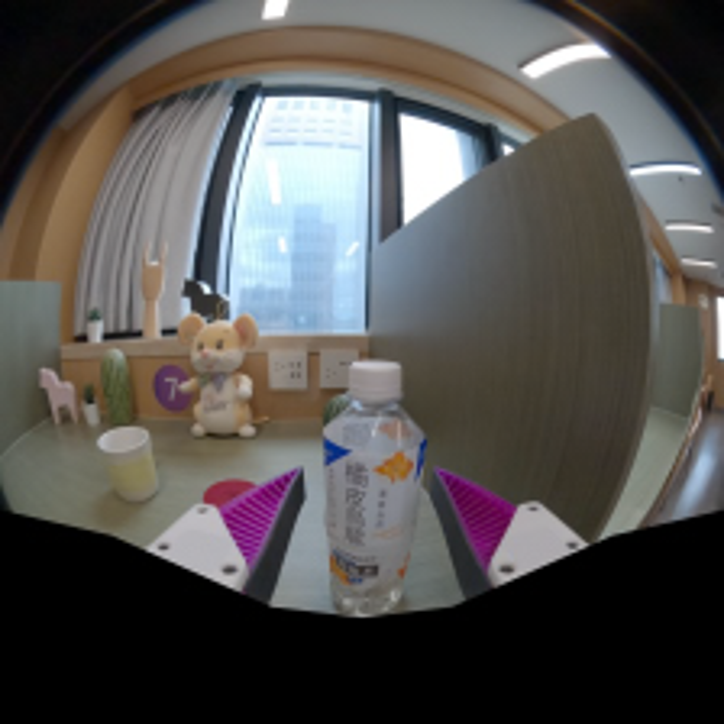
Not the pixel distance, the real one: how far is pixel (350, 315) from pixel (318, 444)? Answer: Straight-line distance, pixel (350, 315) to pixel (318, 444): 90.1 cm.
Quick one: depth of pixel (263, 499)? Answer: From the viewpoint of this photo, pixel (263, 499) is 11.1 cm away.
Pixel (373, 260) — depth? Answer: Pixel (373, 260) appears at a camera distance of 61.5 cm.
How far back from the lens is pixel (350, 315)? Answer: The camera is separated from pixel (350, 315) by 135.9 cm.
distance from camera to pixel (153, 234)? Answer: The distance from the camera to pixel (153, 234) is 75.0 cm.
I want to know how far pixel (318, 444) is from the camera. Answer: The camera's distance to pixel (318, 444) comes out to 54.7 cm.
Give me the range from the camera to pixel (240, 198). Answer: The camera's distance to pixel (240, 198) comes out to 110.2 cm.
